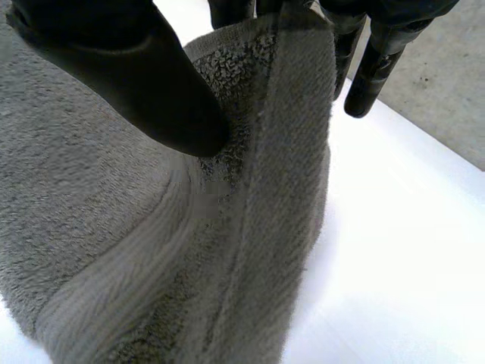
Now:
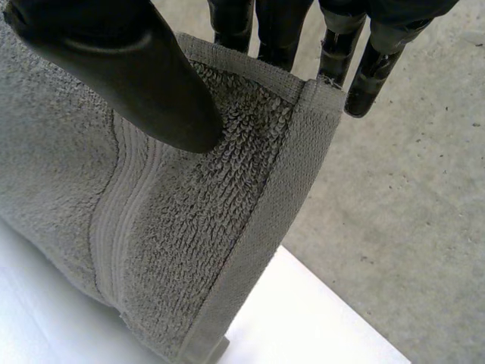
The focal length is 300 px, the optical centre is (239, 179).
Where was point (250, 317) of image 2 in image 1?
[395, 198]
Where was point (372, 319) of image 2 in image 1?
out of view
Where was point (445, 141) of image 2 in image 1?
out of view
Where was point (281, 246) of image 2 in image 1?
[416, 126]
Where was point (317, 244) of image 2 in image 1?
[470, 119]
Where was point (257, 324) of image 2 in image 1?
[404, 205]
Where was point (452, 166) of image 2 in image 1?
out of view
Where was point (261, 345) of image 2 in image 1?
[412, 227]
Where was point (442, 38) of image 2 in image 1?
out of view
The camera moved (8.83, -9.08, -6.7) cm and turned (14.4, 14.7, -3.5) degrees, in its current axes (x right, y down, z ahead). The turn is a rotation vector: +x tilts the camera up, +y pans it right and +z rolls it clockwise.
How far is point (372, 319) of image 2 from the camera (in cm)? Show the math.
In image 1: out of view, so can't triangulate
Depth ~ 64.9 cm
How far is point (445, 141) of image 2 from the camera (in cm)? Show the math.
In image 1: out of view, so can't triangulate
Depth ~ 57.8 cm
